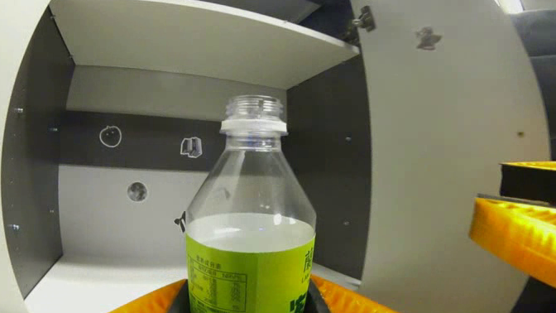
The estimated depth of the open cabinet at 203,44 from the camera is 39.8 centimeters.
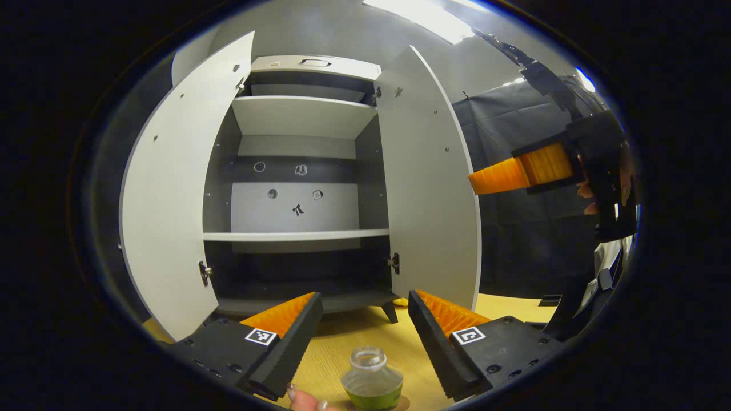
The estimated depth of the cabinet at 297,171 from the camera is 65.7 centimeters.
